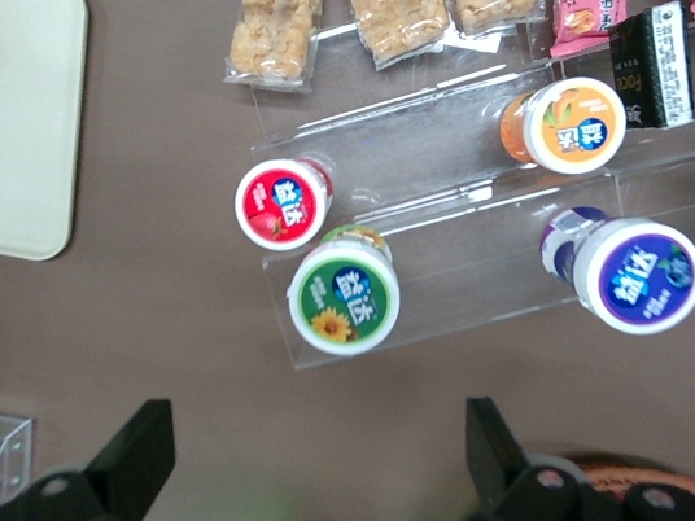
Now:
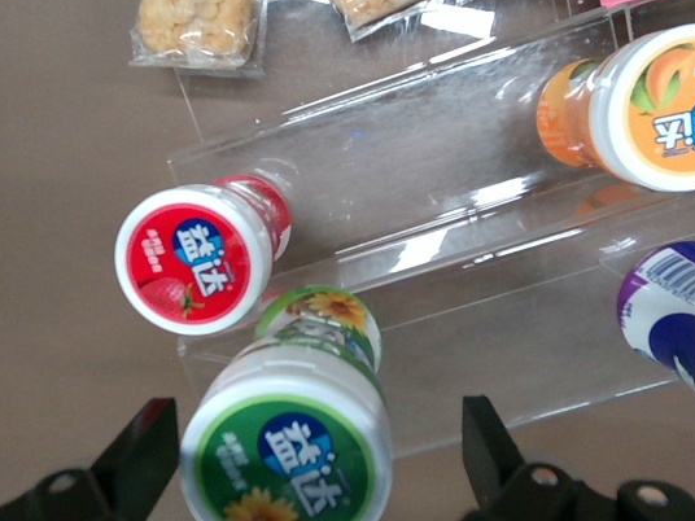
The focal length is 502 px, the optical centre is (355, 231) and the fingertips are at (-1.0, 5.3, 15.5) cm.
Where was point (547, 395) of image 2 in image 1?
[495, 305]
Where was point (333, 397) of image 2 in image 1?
[371, 260]
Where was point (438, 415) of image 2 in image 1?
[426, 315]
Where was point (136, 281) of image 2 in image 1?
[247, 215]
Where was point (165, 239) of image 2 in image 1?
[267, 189]
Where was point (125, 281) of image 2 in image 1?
[240, 215]
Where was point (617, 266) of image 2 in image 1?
[542, 221]
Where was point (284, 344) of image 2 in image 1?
[342, 239]
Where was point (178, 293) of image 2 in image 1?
[272, 223]
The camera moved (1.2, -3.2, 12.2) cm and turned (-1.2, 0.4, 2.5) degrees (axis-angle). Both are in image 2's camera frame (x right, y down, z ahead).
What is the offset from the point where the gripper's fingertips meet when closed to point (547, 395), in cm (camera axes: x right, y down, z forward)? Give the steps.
In image 1: (495, 305)
Lens distortion: small
Corrected for the turn = (495, 305) rotated by (1.2, -0.4, -2.5) degrees = (494, 288)
Parallax in y = 288 - 395 = -107 px
Pixels from centre = 288 - 231 = 57 px
Depth = (focal length * move down - pixels from centre * move ahead) / parallax = (502 * (-3.2) - 57 * 12.2) / (-107) = (-1606.4 - 695.4) / (-107) = -2301.8 / (-107) = 21.5 cm
Right of the camera = (x - centre x) * depth / focal length = (547 - 355) * 21.5 / 502 = 8.2 cm
Down from the camera = (y - centre y) * depth / focal length = (395 - 231) * 21.5 / 502 = 7.0 cm
Offset = (right, down, depth) - fingertips = (8.2, 7.0, 21.5) - (-1.0, 5.3, 15.5) = (9.2, 1.7, 6.0) cm
Between the fingers? no
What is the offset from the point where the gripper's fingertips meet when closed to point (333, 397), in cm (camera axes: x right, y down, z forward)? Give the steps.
In image 1: (371, 260)
Lens distortion: small
Corrected for the turn = (371, 260) rotated by (1.2, -0.4, -2.5) degrees = (368, 249)
Parallax in y = 249 - 397 = -148 px
Pixels from centre = 249 - 231 = 18 px
Depth = (focal length * move down - pixels from centre * move ahead) / parallax = (502 * (-3.2) - 18 * 12.2) / (-148) = (-1606.4 - 219.6) / (-148) = -1826 / (-148) = 12.3 cm
Right of the camera = (x - centre x) * depth / focal length = (333 - 355) * 12.3 / 502 = -0.5 cm
Down from the camera = (y - centre y) * depth / focal length = (397 - 231) * 12.3 / 502 = 4.1 cm
Offset = (right, down, depth) - fingertips = (-0.5, 4.1, 12.3) - (-1.0, 5.3, 15.5) = (0.5, -1.2, -3.2) cm
Between the fingers? maybe
